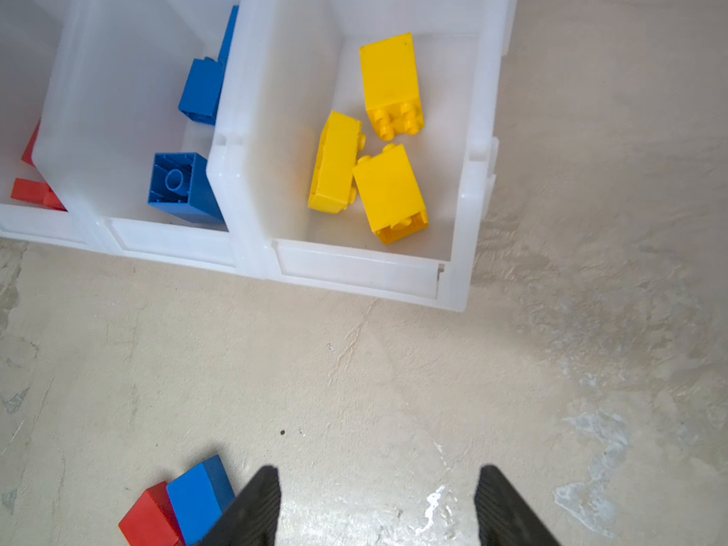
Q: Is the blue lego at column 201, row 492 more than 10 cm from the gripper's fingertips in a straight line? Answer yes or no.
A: yes
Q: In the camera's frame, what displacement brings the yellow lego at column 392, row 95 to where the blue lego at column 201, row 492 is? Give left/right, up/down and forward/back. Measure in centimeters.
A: left by 12.3 cm; down by 22.8 cm; forward by 2.4 cm
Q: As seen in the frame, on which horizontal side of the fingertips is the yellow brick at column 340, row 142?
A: left
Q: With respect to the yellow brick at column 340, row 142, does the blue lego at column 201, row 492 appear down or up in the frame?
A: down
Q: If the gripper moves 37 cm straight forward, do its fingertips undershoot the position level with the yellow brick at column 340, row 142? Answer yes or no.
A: no
